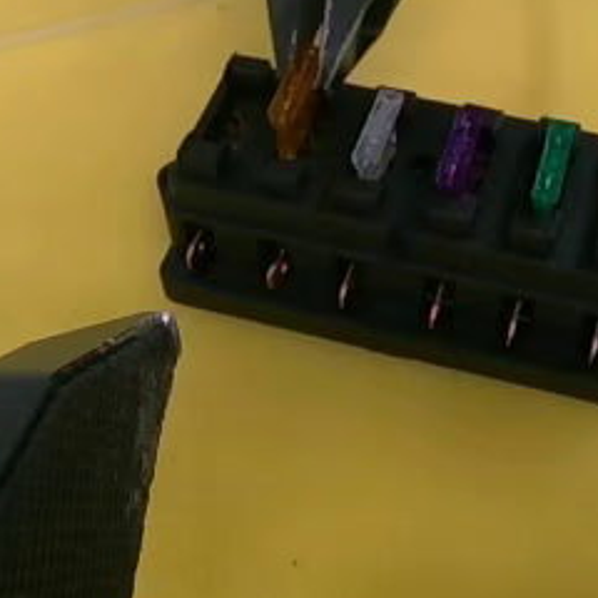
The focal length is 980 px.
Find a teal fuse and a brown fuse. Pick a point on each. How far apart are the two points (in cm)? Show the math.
Teal fuse: pixel (556, 130), depth ≈ 17.3 cm
Brown fuse: pixel (292, 108), depth ≈ 16.7 cm
Difference across the image ≈ 4.6 cm
Depth difference = 17.3 - 16.7 = 0.6 cm
Distance = √(difference across the image² + depth difference²) = √(4.6² + 0.6²) = 4.6 cm
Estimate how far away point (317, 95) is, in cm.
17.0
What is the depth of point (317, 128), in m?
0.175
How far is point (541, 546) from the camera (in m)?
0.163
